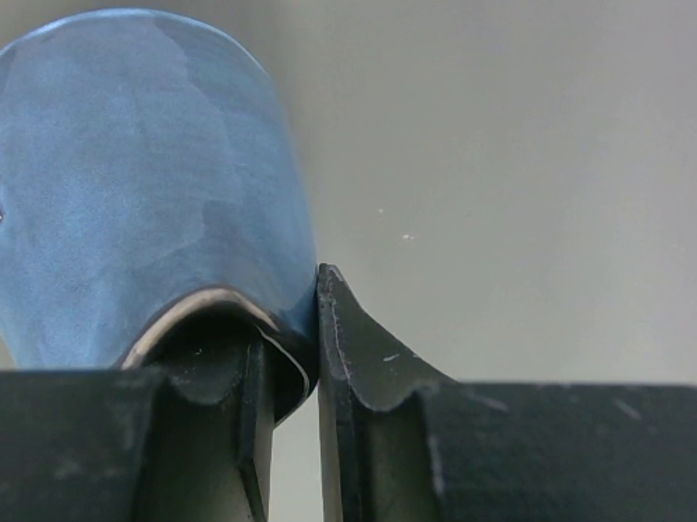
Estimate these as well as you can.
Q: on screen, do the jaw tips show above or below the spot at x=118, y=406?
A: above
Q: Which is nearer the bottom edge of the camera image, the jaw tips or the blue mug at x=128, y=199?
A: the jaw tips
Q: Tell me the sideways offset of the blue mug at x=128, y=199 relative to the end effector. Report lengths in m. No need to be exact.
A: left by 0.03
